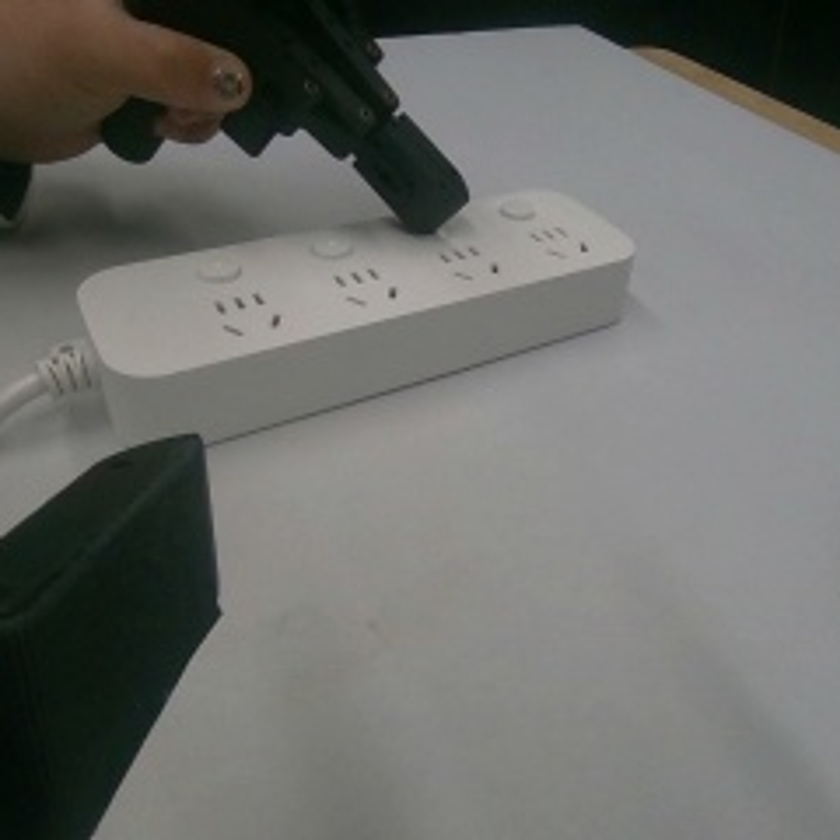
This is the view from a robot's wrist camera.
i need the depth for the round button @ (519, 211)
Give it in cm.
Around 31.7cm.
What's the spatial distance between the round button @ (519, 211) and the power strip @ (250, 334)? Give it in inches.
Looks like 5.3in.
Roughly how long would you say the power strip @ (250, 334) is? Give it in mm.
My estimate is 193mm.
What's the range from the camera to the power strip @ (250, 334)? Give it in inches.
That's 9.3in.
